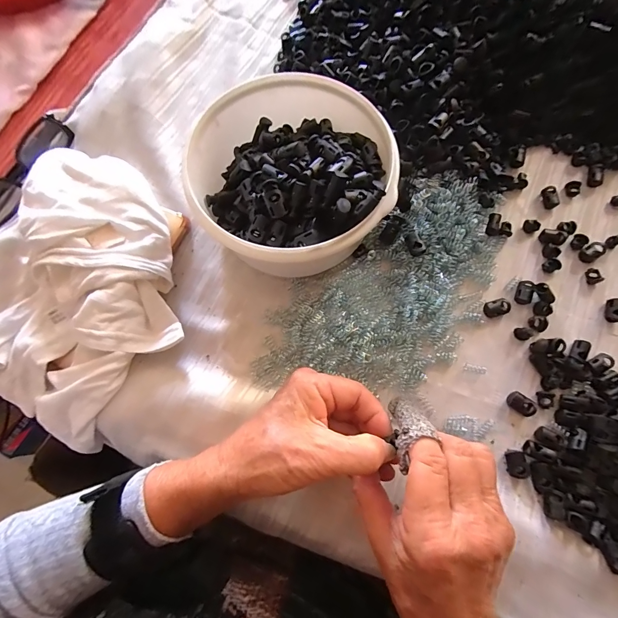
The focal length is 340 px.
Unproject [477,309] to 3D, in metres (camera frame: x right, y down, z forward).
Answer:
(0.148, 0.000, 0.296)

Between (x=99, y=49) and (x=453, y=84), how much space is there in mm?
395

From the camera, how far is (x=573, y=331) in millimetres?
291

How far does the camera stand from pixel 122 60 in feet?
1.19

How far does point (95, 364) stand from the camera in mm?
259

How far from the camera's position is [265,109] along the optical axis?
0.30 metres

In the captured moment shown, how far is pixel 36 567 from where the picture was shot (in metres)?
0.20

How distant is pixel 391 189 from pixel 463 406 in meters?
0.18

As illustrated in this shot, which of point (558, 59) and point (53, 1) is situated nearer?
point (558, 59)

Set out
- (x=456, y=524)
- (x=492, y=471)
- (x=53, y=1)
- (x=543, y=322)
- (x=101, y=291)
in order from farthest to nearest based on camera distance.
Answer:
(x=53, y=1)
(x=543, y=322)
(x=101, y=291)
(x=492, y=471)
(x=456, y=524)

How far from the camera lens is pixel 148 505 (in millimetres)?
199

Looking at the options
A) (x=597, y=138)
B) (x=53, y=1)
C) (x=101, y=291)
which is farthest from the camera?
(x=53, y=1)

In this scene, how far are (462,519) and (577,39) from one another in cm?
41.0

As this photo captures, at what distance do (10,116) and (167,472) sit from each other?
0.42 metres

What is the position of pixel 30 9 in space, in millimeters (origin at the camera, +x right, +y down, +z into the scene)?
(-338, -364, 410)

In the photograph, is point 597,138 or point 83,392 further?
point 597,138

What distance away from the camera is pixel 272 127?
0.30 meters

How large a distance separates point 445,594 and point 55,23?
0.64 meters

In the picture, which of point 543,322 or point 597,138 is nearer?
point 543,322

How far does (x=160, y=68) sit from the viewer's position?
1.174ft

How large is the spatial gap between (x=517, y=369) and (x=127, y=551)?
310 mm

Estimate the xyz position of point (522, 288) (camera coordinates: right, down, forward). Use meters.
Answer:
(0.188, -0.018, 0.296)

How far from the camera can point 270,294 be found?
30.3 centimetres
